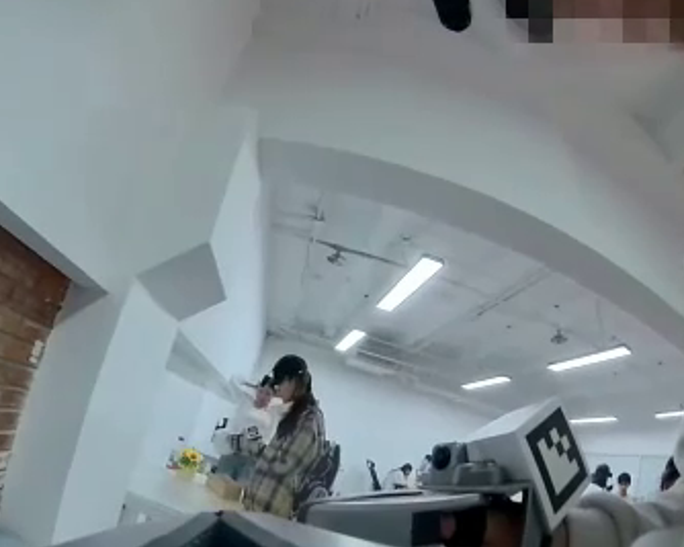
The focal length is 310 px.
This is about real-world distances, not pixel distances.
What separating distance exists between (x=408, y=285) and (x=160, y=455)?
2.74 m

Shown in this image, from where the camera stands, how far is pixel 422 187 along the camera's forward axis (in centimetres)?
123.2

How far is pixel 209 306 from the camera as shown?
104.6cm

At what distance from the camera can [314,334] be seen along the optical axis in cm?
532.9

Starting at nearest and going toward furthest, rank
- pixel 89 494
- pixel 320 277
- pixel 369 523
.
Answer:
pixel 369 523 < pixel 89 494 < pixel 320 277

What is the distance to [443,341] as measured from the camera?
4.88 metres

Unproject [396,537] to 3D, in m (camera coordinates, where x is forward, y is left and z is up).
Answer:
(0.134, -0.041, -0.133)

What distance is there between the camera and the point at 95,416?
1.705ft

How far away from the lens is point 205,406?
8.246ft

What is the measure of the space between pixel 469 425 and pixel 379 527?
6120 mm

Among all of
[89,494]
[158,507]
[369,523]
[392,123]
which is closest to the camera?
[369,523]

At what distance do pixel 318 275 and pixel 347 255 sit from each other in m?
0.60

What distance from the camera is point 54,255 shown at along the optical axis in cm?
45.3

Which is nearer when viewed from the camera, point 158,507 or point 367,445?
point 158,507

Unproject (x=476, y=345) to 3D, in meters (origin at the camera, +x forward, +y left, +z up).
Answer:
(4.731, -2.017, -0.956)

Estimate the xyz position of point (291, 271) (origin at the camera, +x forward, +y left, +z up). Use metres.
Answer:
(3.895, 0.601, 0.036)

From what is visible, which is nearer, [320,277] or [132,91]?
[132,91]

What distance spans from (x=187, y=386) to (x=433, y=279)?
109.69 inches

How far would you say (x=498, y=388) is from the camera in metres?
5.09

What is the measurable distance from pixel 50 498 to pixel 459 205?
161.5cm

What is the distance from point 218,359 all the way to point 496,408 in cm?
544.7

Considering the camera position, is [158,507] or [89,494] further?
[158,507]

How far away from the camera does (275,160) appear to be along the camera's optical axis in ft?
3.91
